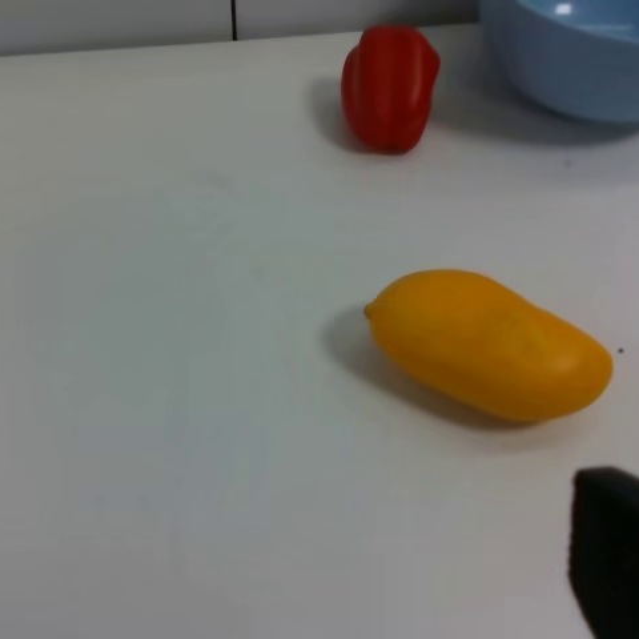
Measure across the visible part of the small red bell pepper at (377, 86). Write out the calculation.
Real size ≈ 6.5 cm
Edges: (340, 78), (431, 98)
Size in the image = sqrt((431 - 340)^2 + (98 - 78)^2) = 93 px
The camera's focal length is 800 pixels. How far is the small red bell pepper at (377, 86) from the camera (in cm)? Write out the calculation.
Distance = focal length * real size / size in the image = 800 * 6.5 / 93 = 55.9 cm
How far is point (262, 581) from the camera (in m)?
0.36
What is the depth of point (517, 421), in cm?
38.9
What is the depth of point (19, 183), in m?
0.54
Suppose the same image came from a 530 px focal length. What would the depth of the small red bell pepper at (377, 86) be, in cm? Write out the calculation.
Distance = focal length * real size / size in the image = 530 * 6.5 / 93 = 37.0 cm
